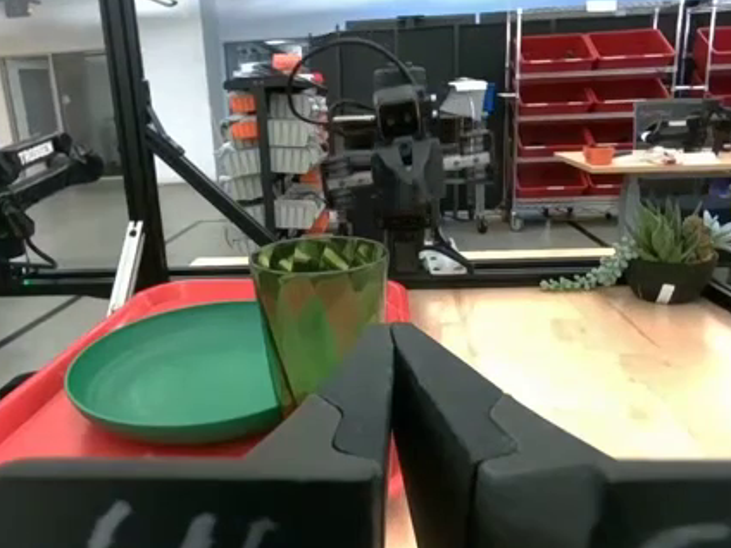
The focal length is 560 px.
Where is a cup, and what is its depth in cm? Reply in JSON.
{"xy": [338, 290], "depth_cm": 31.7}
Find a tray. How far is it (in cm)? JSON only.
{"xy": [31, 426], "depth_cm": 46.5}
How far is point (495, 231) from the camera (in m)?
4.17
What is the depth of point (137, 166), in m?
0.75
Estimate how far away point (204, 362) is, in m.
0.55
